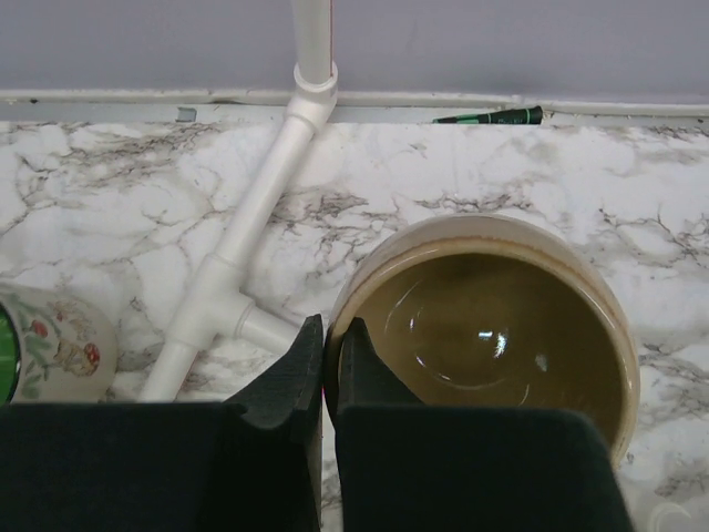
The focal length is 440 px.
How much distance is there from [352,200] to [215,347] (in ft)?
0.54

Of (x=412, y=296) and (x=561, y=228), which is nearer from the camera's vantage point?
(x=412, y=296)

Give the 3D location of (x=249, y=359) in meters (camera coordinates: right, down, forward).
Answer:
(-0.086, 0.070, 0.344)

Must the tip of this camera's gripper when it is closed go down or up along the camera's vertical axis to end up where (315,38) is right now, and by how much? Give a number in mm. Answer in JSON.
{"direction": "up", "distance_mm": 171}

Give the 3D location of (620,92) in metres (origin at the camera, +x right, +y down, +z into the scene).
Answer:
(0.241, -0.164, 0.393)

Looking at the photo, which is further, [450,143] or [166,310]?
[450,143]

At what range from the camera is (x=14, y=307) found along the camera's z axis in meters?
0.24

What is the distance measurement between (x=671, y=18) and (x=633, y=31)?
0.02 meters

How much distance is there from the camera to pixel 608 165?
386 mm

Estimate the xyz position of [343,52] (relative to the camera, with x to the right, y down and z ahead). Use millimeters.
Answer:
(-11, -168, 331)

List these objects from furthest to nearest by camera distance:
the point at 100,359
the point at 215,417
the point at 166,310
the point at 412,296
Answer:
the point at 166,310, the point at 100,359, the point at 412,296, the point at 215,417

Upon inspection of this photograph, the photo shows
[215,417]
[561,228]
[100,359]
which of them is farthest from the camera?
[561,228]

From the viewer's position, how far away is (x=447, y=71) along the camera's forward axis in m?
0.36

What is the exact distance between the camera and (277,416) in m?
0.07

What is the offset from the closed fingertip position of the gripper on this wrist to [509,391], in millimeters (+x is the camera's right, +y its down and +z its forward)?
(67, 29, 24)

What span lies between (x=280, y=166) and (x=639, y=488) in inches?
15.20

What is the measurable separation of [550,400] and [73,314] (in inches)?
11.72

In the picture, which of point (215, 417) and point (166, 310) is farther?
point (166, 310)

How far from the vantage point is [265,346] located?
325 millimetres

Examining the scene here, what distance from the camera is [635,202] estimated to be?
0.38 metres

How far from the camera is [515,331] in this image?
0.17 meters

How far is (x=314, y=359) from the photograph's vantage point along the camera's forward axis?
10.3 cm

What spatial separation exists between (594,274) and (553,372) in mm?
51

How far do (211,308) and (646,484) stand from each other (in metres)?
0.37

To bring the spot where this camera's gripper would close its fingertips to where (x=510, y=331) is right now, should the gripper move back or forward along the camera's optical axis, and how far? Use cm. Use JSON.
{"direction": "forward", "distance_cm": 2.7}

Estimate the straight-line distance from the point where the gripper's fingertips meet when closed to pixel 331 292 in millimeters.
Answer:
206

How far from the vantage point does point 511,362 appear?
17.6 centimetres
